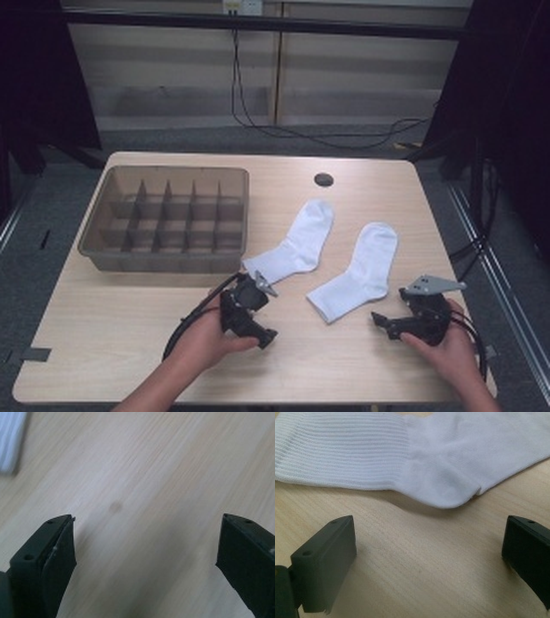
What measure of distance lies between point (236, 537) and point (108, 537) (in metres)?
0.058

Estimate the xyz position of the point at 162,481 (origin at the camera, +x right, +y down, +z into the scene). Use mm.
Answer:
(13, -17, 126)

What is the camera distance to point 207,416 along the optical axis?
13.7 cm

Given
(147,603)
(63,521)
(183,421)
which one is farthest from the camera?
(183,421)

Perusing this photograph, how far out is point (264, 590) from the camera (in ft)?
0.238

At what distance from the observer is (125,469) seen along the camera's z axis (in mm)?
125

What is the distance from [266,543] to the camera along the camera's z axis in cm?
7.4

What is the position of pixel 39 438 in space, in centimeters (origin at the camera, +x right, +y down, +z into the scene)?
(-5.1, -4.0, 12.3)

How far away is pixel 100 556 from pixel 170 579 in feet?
0.116

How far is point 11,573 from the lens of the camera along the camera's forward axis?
0.064 metres

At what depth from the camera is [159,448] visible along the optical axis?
0.425 ft

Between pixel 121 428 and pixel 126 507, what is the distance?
0.143ft

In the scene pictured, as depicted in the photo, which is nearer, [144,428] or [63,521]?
[63,521]

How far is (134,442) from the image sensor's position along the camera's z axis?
12.9 centimetres

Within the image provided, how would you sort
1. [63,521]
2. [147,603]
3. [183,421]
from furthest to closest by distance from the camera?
[183,421] > [147,603] > [63,521]

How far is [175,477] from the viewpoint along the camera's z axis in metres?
0.127

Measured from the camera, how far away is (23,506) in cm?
11.6

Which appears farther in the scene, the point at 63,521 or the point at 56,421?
the point at 56,421

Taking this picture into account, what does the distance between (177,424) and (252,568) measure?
0.287 ft

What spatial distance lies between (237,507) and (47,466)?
10.0 cm

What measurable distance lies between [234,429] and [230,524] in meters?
0.072

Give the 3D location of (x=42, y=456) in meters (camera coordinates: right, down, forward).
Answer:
(-0.049, -0.030, 0.122)

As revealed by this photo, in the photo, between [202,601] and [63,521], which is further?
[202,601]
